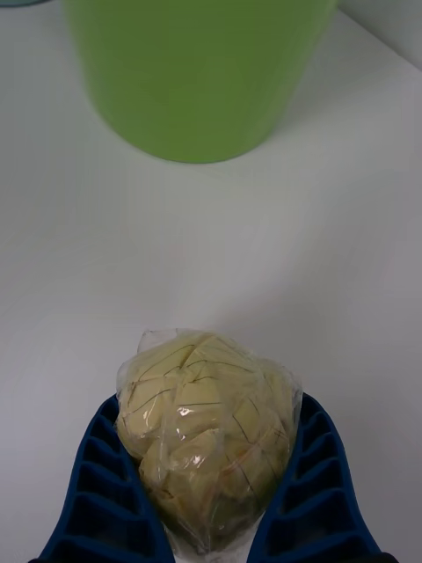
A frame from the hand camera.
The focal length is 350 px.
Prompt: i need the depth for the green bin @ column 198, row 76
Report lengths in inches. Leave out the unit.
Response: 6.4

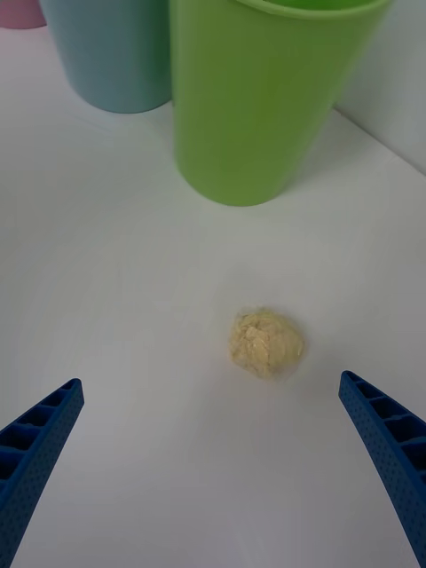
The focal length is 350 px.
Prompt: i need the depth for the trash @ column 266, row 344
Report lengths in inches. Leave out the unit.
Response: 11.7

